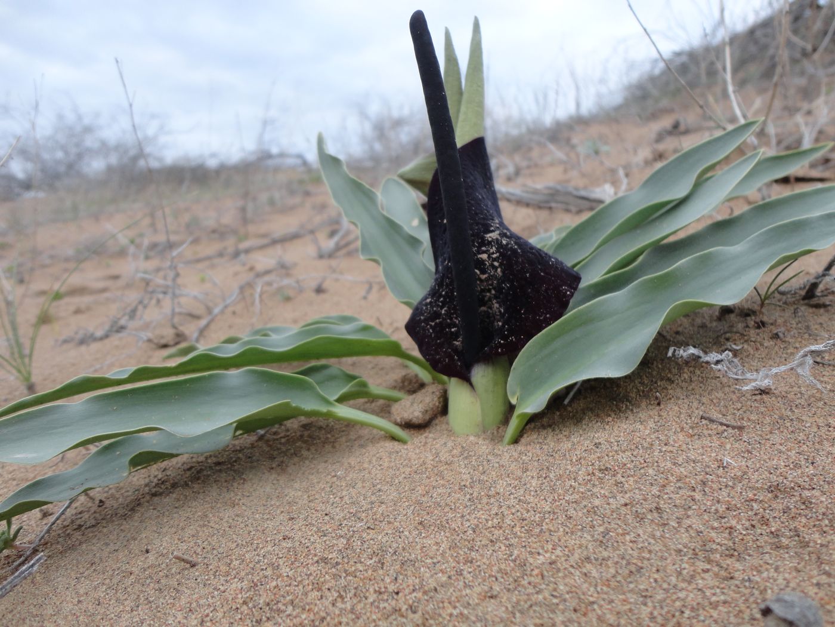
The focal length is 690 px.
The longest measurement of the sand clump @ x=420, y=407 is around 2.8 centimetres.
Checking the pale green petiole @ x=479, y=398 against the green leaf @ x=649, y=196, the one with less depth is the pale green petiole.
